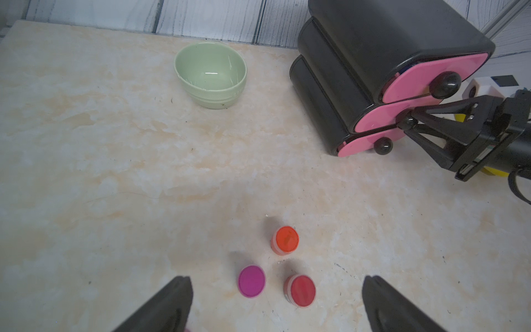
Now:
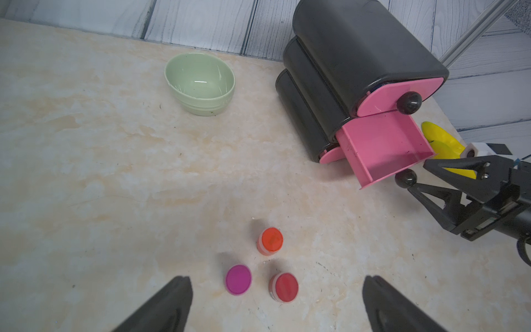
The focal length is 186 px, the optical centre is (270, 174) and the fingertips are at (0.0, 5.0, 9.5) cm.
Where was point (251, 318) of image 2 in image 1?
[265, 321]
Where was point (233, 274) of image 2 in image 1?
[246, 275]
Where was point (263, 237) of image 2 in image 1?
[277, 236]
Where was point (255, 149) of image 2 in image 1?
[268, 143]
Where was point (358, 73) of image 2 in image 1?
[385, 52]
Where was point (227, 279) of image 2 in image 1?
[240, 279]
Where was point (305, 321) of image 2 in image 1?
[323, 326]
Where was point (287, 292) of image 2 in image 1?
[303, 294]
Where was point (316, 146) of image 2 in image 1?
[334, 138]
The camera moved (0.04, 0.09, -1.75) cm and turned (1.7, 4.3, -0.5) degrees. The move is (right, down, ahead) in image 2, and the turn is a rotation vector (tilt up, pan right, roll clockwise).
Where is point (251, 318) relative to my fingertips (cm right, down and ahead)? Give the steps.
Same point in image 1: (265, 321)
Lens distortion: small
With the camera's turn undone = (265, 321) rotated by (-1.7, -4.3, 0.5) degrees = (249, 331)
Parallax in y = 331 - 318 = 13 px
Pixels from centre = 331 - 174 = 157 px
Depth = (focal length × move down - pixels from centre × move ahead) / parallax = (186 × 0.09 - 157 × (-1.75)) / 13 = (16.74 - (-274.75)) / 13 = 291.49 / 13 = 22.4 cm
Right of the camera ≈ -2.4 cm
Down from the camera ≈ 16.3 cm
From the fingertips = (right, down, depth) - fingertips = (-2.4, 16.3, 22.4) - (0.0, 5.0, 9.5) = (-2.4, 11.3, 12.9) cm
Would the fingertips close on that exact spot? no
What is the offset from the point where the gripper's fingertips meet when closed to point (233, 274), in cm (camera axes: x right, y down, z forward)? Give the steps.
Same point in image 1: (246, 275)
Lens distortion: small
With the camera's turn undone = (246, 275) rotated by (-1.7, -4.3, 0.5) degrees = (230, 283)
Parallax in y = 283 - 274 = 9 px, too small to triangulate
Estimated depth ≈ 22.3 cm
Right of the camera ≈ -4.5 cm
Down from the camera ≈ 11.3 cm
From the fingertips = (right, down, depth) - fingertips = (-4.5, 11.3, 22.3) - (0.0, 5.0, 9.5) = (-4.5, 6.3, 12.8) cm
Would the fingertips close on that exact spot? no
